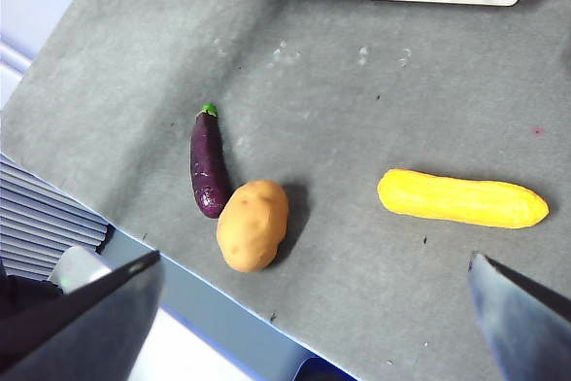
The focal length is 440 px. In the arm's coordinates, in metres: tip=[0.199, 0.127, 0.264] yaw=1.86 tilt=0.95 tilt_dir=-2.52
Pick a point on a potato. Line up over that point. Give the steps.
Potato: at (253, 224)
Where the gripper would land: (451, 360)
Offset right in the picture ≈ -0.157 m
Offset up in the picture ≈ 0.119 m
Picture right, in the arm's axes = (cos(yaw), sin(yaw)) = (cos(1.86), sin(1.86)) = (-0.285, 0.958)
Picture up, in the arm's axes = (-sin(yaw), cos(yaw)) = (-0.958, -0.285)
Move = offset right × picture right + offset up × picture up = -0.157 × (-0.285, 0.958) + 0.119 × (-0.958, -0.285) = (-0.069, -0.184) m
Target = tip + move = (0.199, 0.127) + (-0.069, -0.184) = (0.130, -0.057) m
Length of the move = √((-0.069)² + (-0.184)²) = 0.197 m
Lined up before the move (within 0.02 m)? 0.197 ≥ 0.02, so no
